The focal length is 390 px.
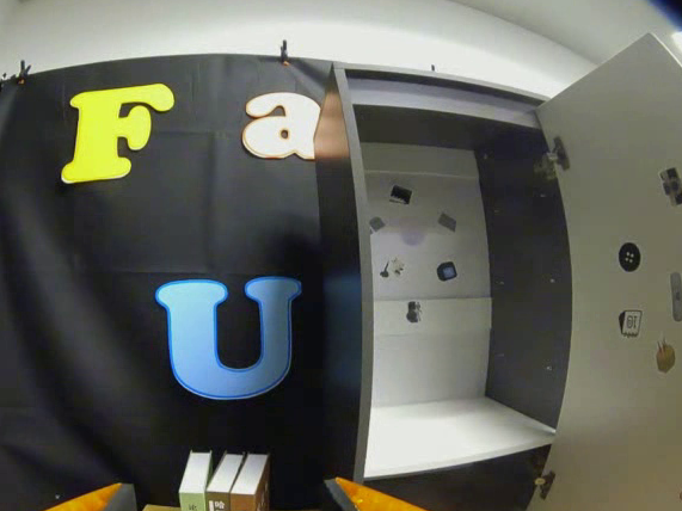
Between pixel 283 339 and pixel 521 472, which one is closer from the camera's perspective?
pixel 521 472

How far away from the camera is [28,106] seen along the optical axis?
2.355 feet

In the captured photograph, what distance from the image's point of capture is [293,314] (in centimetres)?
87.8

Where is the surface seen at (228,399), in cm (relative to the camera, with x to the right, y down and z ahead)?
(-24.9, 38.0, 80.0)

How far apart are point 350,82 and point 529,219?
1.413 feet

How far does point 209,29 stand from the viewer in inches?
38.06

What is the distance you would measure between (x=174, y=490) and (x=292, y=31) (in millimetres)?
1541

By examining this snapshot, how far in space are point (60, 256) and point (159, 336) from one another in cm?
32.1

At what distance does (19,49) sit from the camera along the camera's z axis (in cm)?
77.8

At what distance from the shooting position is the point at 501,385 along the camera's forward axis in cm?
74.2

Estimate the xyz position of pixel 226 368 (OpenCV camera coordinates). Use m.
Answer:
(-0.257, 0.295, 0.812)

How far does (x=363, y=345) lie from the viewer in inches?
18.05

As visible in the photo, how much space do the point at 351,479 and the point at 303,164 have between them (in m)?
0.799

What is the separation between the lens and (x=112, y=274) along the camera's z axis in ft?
2.462

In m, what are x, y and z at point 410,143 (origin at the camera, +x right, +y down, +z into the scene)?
(0.169, -0.284, 0.828)

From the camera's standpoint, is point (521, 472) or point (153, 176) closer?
point (521, 472)

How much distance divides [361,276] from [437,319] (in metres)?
0.402

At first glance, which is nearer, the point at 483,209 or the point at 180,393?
the point at 180,393

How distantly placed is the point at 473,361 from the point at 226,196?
28.25 inches

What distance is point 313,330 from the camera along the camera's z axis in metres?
0.883

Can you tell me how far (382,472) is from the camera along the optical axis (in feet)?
1.453
